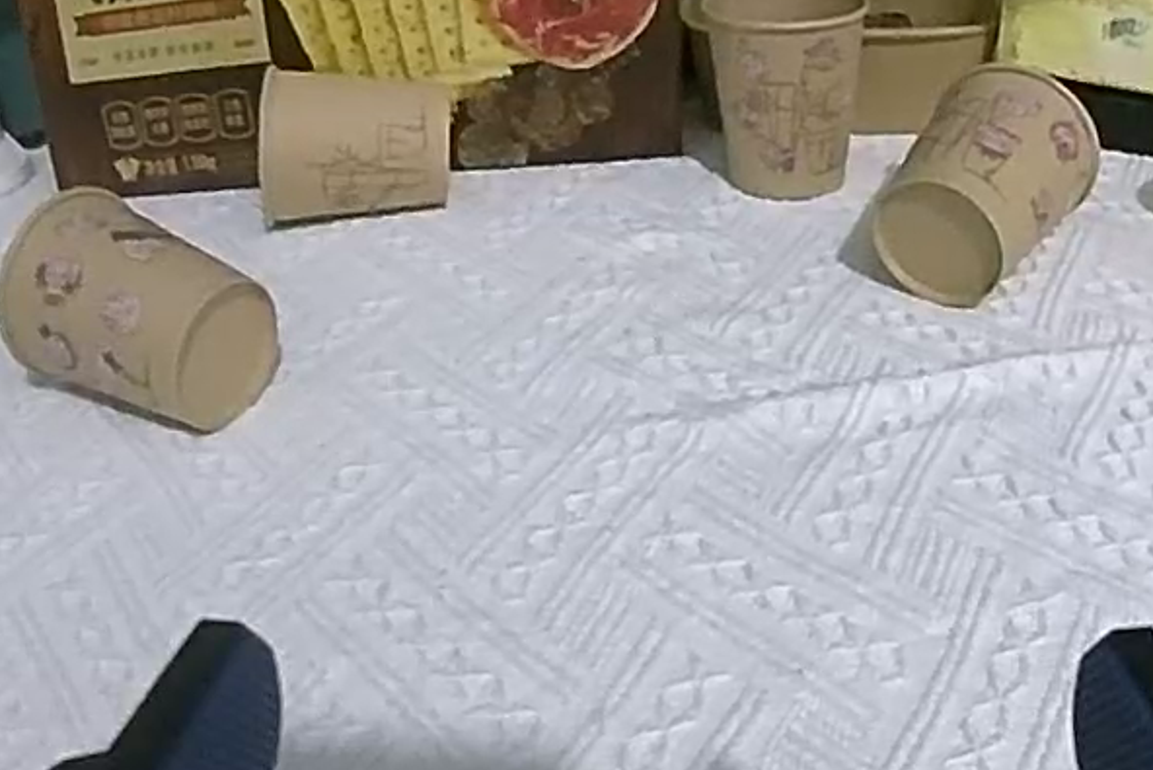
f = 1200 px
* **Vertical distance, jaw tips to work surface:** 12.4 centimeters
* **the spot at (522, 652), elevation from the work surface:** 0.0 centimeters
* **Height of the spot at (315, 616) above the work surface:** 0.0 centimeters
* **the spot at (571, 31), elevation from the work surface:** 6.3 centimeters
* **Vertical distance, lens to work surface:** 22.0 centimeters
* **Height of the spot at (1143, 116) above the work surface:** 2.3 centimeters
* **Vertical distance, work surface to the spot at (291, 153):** 4.0 centimeters
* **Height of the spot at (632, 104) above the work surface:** 2.5 centimeters
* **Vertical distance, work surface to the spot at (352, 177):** 2.4 centimeters
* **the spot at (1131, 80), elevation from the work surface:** 4.2 centimeters
